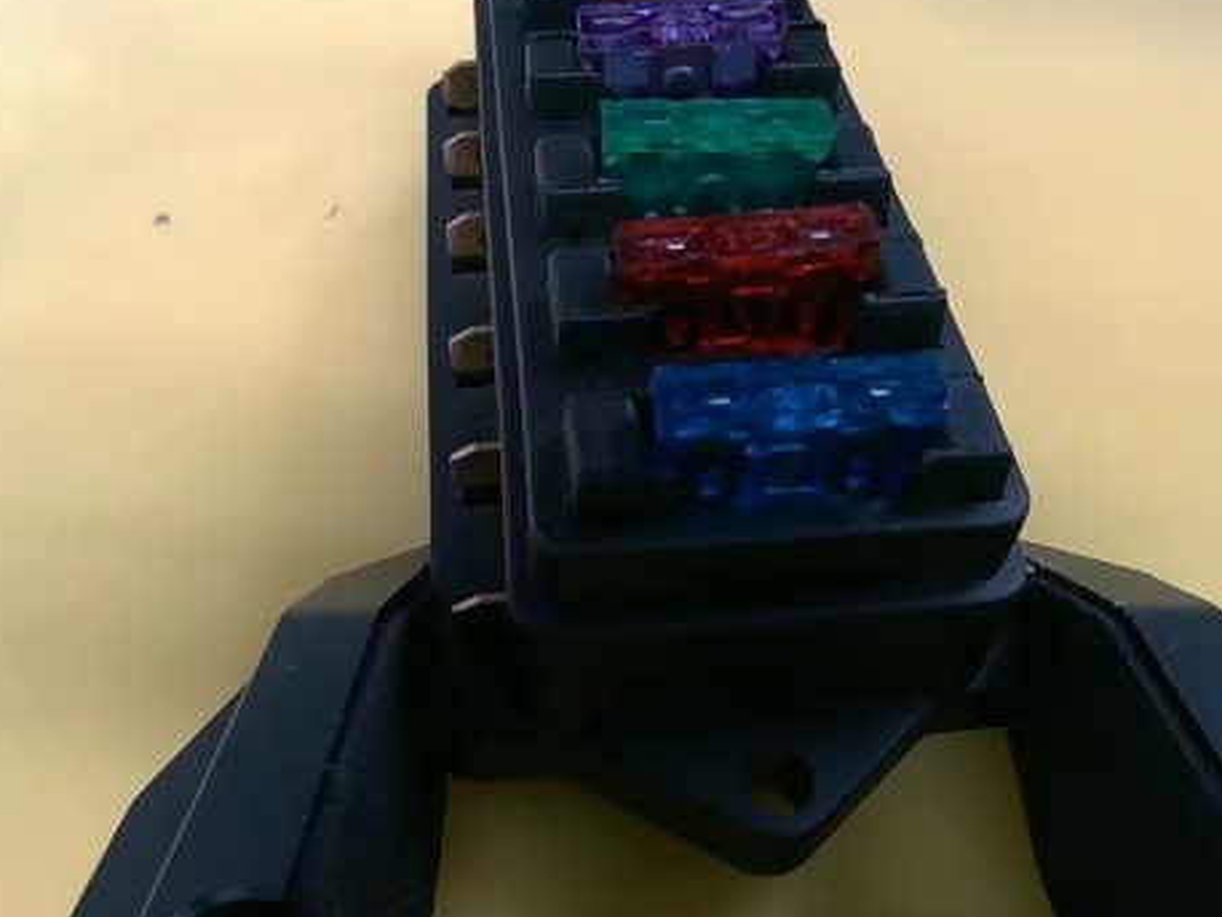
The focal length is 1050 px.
Question: Please tell me the depth of the red fuse seen at (734, 282) as seen from the camera. Use centimeters. Leave out the unit.
Answer: 8.4

Question: how big is the blue fuse seen at (758, 434) lengthwise
Use centimeters. Leave out the unit.
Answer: 2.0

Question: How wide is the blue fuse seen at (758, 434) where the fingers would close on it? Use centimeters. Leave out the unit.
Answer: 1.0

Question: I want to know how far the purple fuse seen at (691, 46) is from the red fuse seen at (734, 282). Use centimeters. Leave out the unit.
Answer: 3.5

Question: Say the depth of the purple fuse seen at (691, 46). Use centimeters. Leave out the unit.
Answer: 10.5

